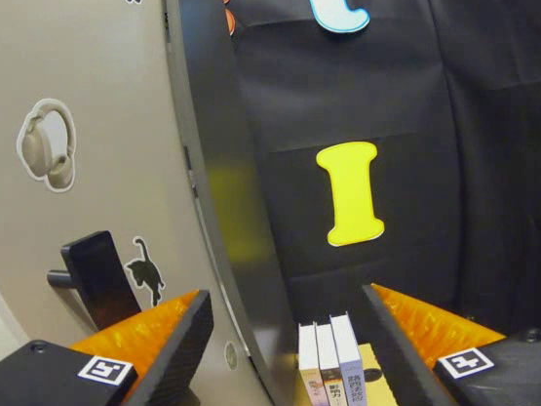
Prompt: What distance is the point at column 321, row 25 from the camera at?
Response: 27.8 in

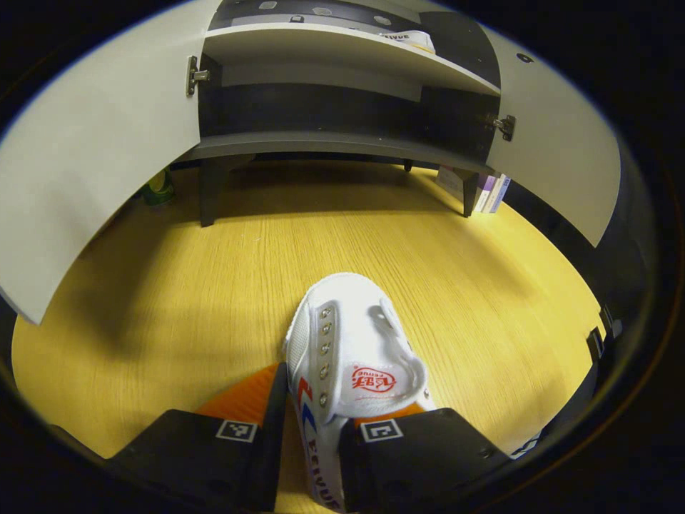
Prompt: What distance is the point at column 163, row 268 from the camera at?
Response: 8.1 in

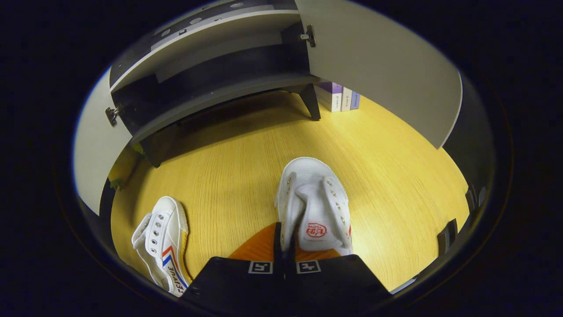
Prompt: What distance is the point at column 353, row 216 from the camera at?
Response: 6.3 in

